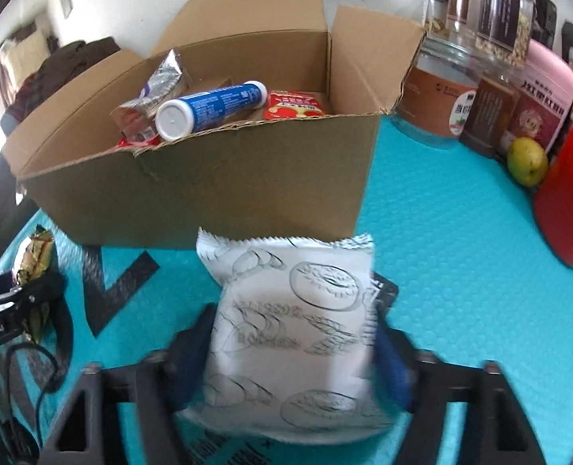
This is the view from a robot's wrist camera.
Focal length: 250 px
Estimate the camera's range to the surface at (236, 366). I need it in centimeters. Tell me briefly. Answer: The z-distance from the camera to the surface at (236, 366) is 7.5 centimeters.
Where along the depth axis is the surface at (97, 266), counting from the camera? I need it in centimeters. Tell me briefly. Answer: Looking through the camera, the surface at (97, 266) is about 14.6 centimeters away.
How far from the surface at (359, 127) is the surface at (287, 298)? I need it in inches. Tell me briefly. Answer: Between the surface at (287, 298) and the surface at (359, 127), the distance is 2.5 inches.
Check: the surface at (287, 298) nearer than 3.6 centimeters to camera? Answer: nope
